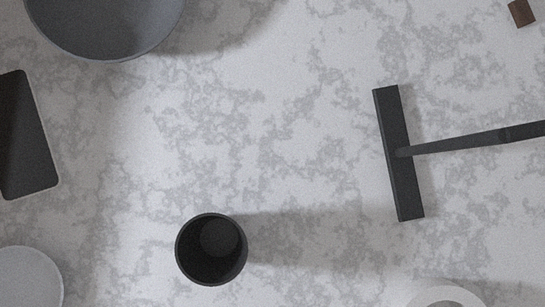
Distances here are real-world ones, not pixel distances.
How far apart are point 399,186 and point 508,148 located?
143 mm

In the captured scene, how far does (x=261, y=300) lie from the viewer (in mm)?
632

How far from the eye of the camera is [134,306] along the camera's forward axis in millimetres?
628

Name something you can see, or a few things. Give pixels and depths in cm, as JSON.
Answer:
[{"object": "phone", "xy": [24, 141], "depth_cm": 62.4}, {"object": "cup", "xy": [211, 249], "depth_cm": 62.9}, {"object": "block", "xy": [521, 13], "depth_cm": 64.1}]

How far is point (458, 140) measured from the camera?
428 mm

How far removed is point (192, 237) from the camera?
590 mm

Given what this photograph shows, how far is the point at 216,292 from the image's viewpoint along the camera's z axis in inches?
24.83

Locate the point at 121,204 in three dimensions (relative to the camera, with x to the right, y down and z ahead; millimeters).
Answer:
(-178, 61, 632)

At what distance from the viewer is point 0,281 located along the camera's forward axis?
62.0 centimetres

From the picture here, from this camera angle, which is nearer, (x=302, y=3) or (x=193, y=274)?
(x=193, y=274)

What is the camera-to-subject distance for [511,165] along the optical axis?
646mm

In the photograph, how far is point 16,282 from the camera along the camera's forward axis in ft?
2.039

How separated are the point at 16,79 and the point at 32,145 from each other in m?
0.079

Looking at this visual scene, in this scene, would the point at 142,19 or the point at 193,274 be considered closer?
the point at 193,274

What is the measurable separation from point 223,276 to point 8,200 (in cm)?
27.6

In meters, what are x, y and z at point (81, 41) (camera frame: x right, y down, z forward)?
(-0.219, -0.128, 0.615)

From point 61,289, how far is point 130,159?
0.164 meters
